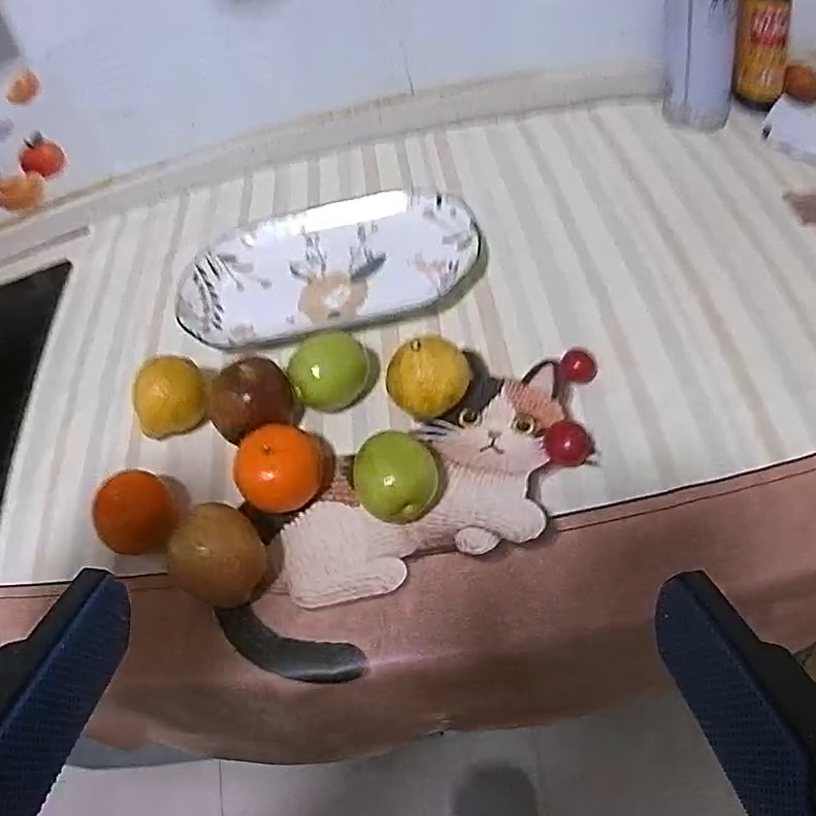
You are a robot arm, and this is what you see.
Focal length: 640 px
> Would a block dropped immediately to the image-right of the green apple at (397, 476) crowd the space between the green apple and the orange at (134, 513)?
no
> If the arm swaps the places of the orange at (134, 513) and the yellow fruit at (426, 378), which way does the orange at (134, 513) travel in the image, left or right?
right
